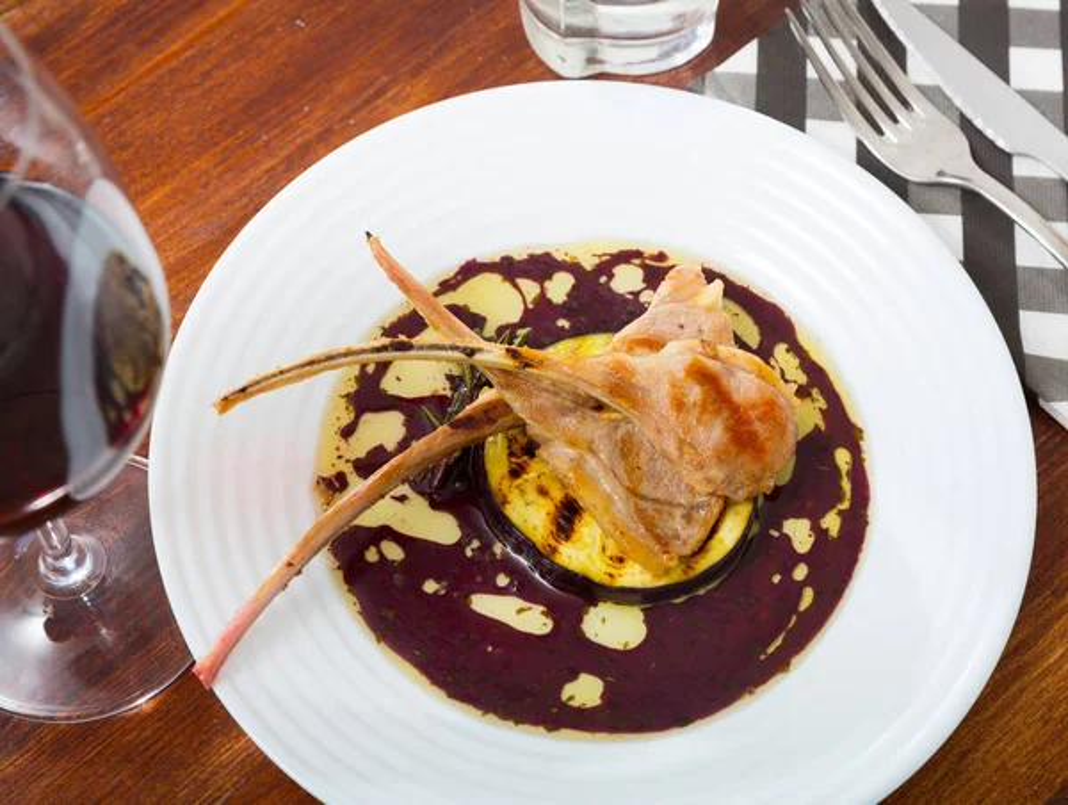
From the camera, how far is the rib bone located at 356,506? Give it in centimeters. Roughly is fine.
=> ~53 centimeters
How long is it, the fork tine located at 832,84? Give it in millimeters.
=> ~52 millimeters
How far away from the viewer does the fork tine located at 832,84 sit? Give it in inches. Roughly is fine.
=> ~25 inches
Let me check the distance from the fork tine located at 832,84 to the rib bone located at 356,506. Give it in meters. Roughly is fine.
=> ~0.23 meters
